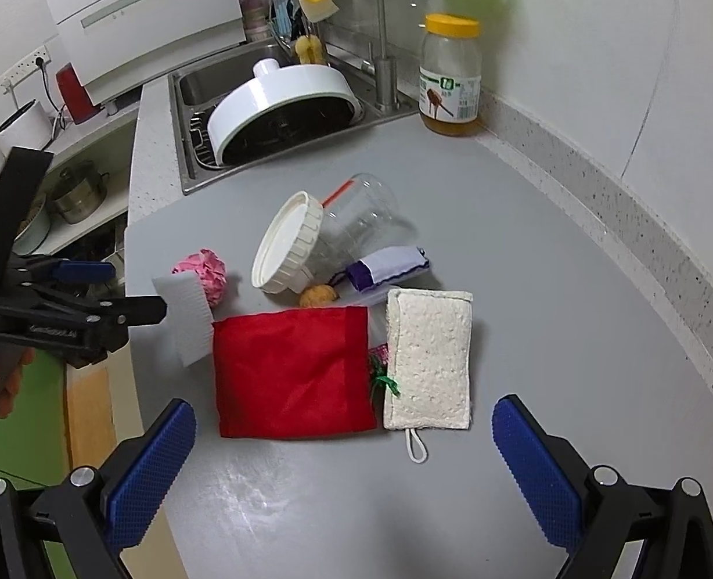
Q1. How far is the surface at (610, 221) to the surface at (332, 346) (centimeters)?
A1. 36.1 centimetres

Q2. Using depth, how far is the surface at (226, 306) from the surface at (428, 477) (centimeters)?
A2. 23.6 centimetres

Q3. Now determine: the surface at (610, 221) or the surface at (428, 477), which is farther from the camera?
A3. The surface at (610, 221)

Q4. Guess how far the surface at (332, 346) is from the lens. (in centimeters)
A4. 24.6 centimetres

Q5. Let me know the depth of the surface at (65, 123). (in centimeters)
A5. 95.2 centimetres

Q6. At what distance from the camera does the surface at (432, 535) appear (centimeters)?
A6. 20.4 centimetres

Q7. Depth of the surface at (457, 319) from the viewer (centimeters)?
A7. 25.4 centimetres

